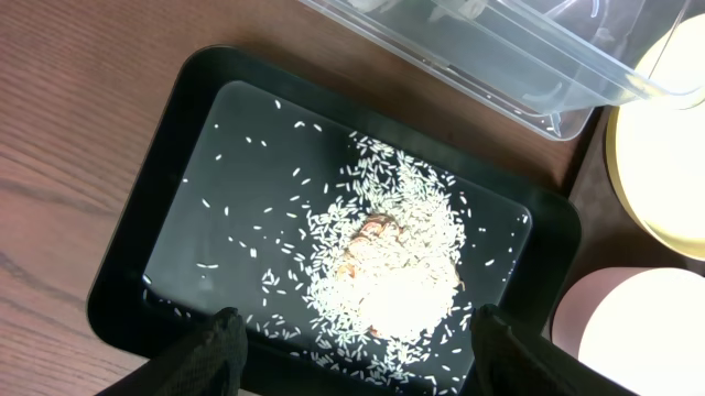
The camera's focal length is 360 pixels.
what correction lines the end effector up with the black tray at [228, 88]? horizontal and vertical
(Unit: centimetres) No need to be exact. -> left: 8 cm, up: 3 cm
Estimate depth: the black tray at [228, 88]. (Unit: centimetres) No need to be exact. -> 24 cm
